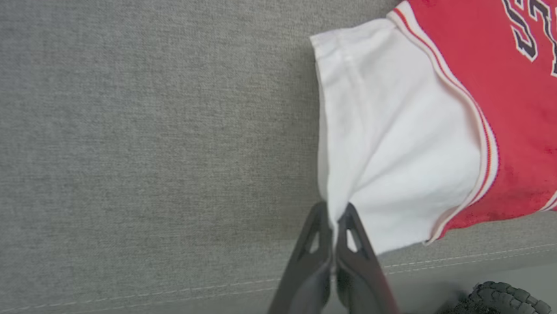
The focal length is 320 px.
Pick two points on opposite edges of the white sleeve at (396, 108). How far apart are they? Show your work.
True size ~ 12.4 cm
Edge pixels: (392, 22), (403, 246)
Size in the image = sqrt((403 - 392)**2 + (246 - 22)**2) = 224 px
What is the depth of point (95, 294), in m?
0.15
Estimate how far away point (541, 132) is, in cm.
21.5
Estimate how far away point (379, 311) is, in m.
0.07
